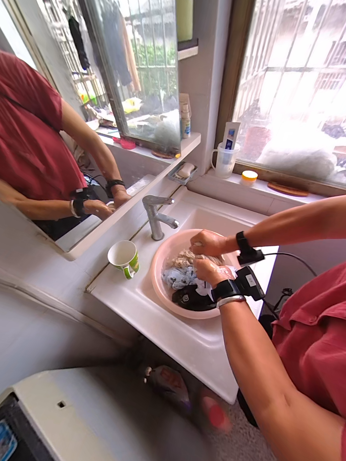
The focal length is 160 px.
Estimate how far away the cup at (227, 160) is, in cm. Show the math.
Opposite edges: (222, 142), (222, 178)
Actual size ≈ 15.3 cm
Size in pixels = 178 - 142 = 36 px
Distance from the camera = focal length × actual size / size in pixels = 160 × 15.3 / 36 = 68.0 cm
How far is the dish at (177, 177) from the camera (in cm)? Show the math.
Opposite edges: (171, 170), (191, 179)
Actual size ≈ 9.3 cm
Size in pixels = √((191 - 171)² + (179 - 170)²) = 22 px
Distance from the camera = focal length × actual size / size in pixels = 160 × 9.3 / 22 = 67.6 cm
